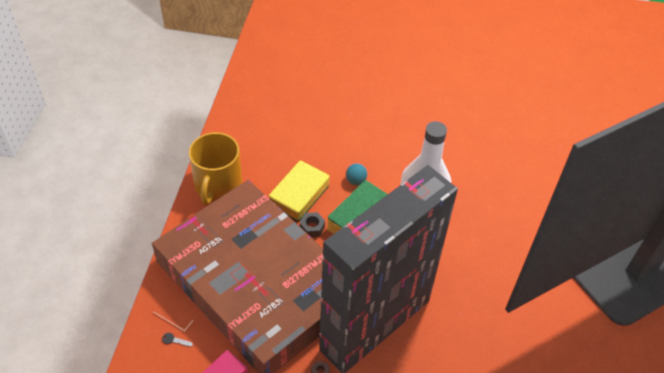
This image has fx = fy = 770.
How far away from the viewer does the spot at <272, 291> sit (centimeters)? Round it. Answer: Approximately 119 cm.
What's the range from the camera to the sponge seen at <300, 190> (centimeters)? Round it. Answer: Looks like 135 cm.
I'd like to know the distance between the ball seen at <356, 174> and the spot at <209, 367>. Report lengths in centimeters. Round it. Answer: Just about 44 cm.
